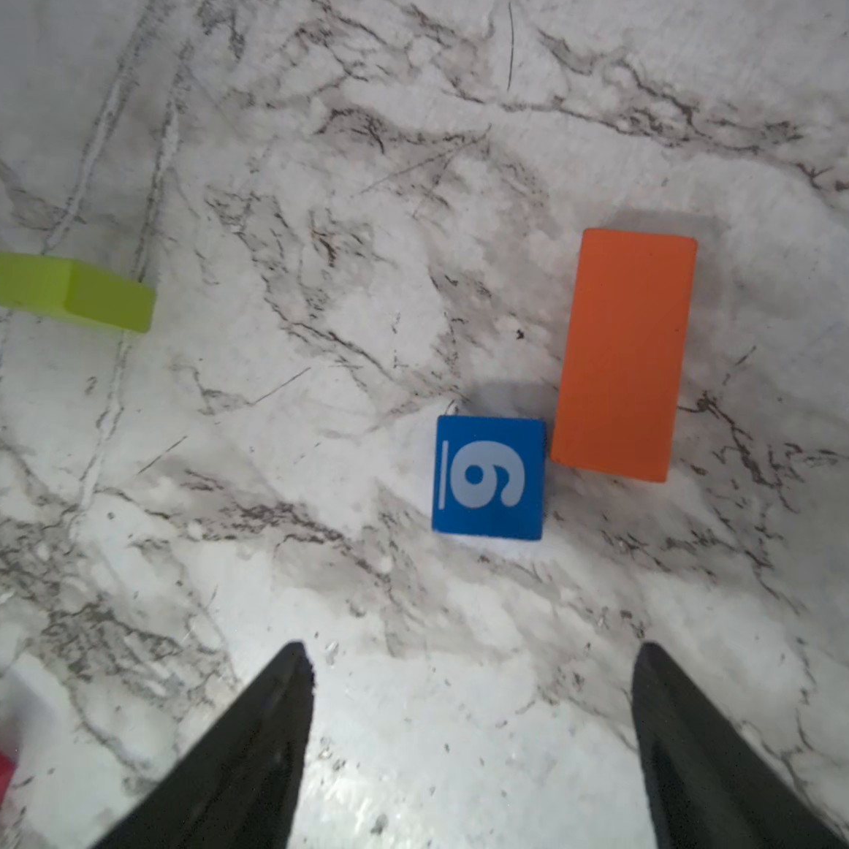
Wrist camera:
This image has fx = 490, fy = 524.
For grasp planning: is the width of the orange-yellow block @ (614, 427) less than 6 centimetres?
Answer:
Yes.
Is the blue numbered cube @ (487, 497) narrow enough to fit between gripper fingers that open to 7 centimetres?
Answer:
Yes.
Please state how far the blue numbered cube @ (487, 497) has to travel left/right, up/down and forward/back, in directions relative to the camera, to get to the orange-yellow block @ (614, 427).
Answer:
3.3 centimetres to the right, then 1.8 centimetres up, then 0.4 centimetres back.
